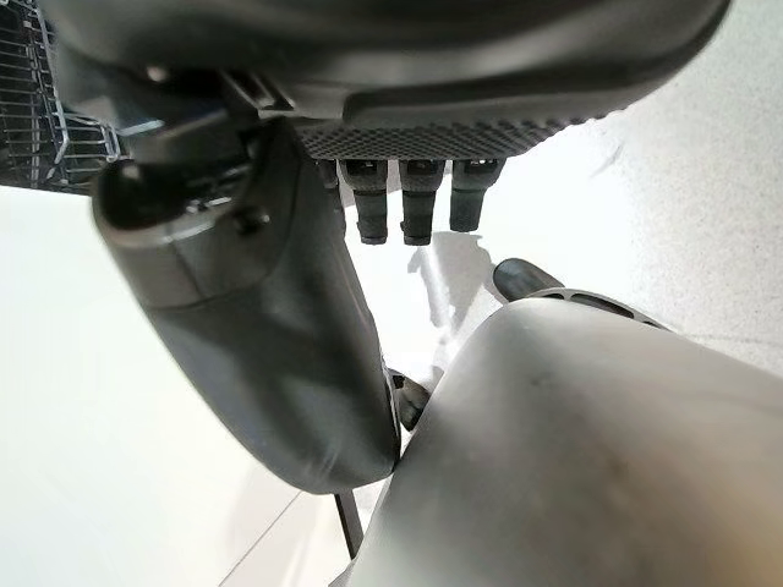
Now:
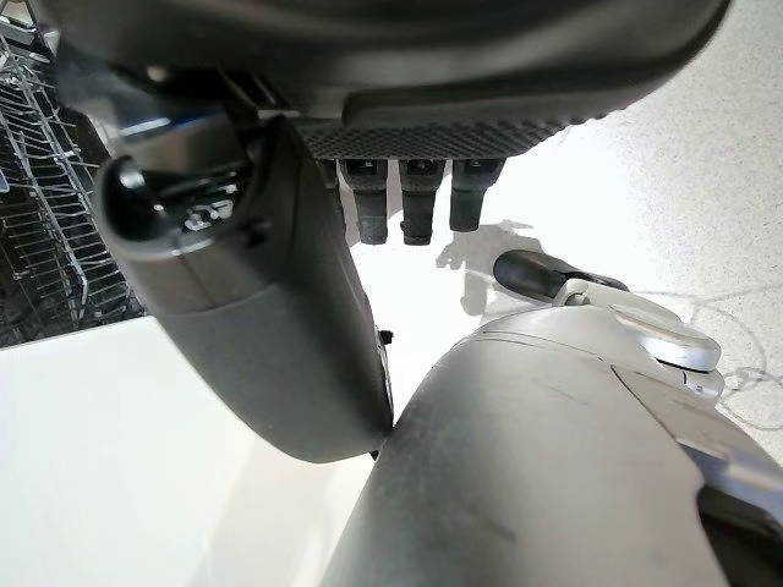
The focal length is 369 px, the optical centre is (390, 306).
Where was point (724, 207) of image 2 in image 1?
[727, 284]
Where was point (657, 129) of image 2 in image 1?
[696, 188]
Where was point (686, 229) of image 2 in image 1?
[686, 293]
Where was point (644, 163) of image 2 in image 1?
[672, 217]
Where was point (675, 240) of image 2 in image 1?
[673, 300]
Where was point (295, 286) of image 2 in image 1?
on the gripper
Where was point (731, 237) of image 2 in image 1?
[722, 314]
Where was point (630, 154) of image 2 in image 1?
[663, 204]
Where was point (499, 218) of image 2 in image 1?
[519, 223]
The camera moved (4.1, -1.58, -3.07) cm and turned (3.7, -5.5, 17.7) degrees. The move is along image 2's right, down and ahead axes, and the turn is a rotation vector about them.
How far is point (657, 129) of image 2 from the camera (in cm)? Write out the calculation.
Same point in image 1: (696, 188)
Lens distortion: small
With the camera's turn undone = (696, 188) rotated by (-3.7, 5.5, -17.7) degrees = (699, 108)
Shift in x = 699 − 657 = 42 px
Pixels from centre = 699 − 390 = 309 px
Depth = (focal length × move right − pixels from centre × move ahead) / shift = (369 × 4.1 − 309 × (-3.07)) / 42 = (1512.9 − (-948.63)) / 42 = 2461.53 / 42 = 58.6 cm
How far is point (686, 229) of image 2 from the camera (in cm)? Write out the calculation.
Same point in image 1: (686, 293)
Lens distortion: small
With the camera's turn undone = (686, 293) rotated by (-3.7, 5.5, -17.7) degrees = (729, 214)
Shift in x = 729 − 686 = 43 px
Pixels from centre = 729 − 390 = 339 px
Depth = (focal length × move right − pixels from centre × move ahead) / shift = (369 × 4.1 − 339 × (-3.07)) / 43 = (1512.9 − (-1040.73)) / 43 = 2553.63 / 43 = 59.4 cm
